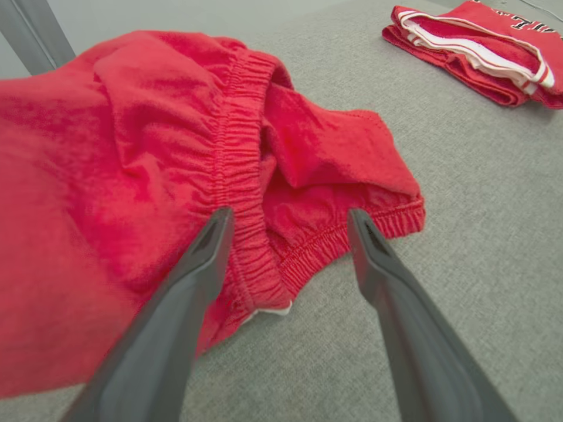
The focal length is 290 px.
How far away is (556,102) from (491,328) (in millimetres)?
212

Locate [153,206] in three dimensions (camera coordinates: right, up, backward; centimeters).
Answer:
(-4.3, 0.2, -9.6)

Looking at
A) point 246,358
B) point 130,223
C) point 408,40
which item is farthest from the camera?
point 408,40

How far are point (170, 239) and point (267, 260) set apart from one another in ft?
0.122

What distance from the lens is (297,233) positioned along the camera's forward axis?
0.147m

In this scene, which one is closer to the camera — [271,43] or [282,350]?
[282,350]

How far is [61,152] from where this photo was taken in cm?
8.7

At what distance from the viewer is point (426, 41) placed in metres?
0.285

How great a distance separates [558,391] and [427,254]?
90 mm

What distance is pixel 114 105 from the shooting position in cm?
9.5

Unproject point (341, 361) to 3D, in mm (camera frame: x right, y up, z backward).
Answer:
(28, -71, -135)

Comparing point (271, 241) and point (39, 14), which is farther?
point (39, 14)

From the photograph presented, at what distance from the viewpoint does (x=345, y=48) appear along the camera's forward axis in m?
0.311

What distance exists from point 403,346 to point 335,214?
88 mm

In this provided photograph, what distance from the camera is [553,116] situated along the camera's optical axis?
0.250m

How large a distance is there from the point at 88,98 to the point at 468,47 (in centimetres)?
33.1

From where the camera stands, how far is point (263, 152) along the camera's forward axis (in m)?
0.133

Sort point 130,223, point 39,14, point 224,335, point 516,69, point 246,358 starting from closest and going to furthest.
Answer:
point 130,223
point 224,335
point 246,358
point 516,69
point 39,14

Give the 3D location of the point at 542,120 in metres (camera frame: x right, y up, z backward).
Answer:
(0.233, 0.081, -0.245)

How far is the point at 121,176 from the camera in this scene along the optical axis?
0.097 m

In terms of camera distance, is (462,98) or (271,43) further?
(271,43)

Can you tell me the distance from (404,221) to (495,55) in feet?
0.794

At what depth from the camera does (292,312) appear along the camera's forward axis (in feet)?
0.477
